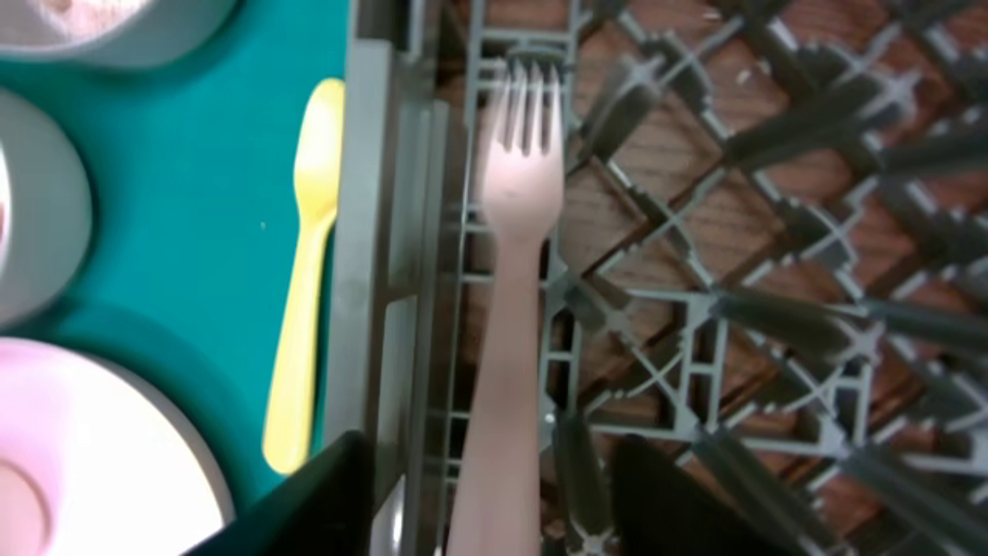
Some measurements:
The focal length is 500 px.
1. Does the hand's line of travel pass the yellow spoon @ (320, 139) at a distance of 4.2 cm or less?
no
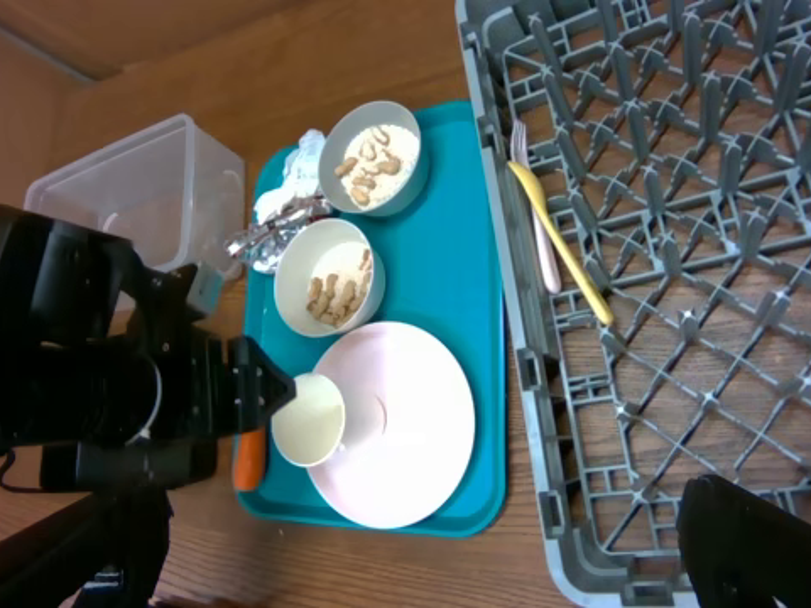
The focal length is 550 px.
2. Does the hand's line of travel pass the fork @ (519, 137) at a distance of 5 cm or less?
no
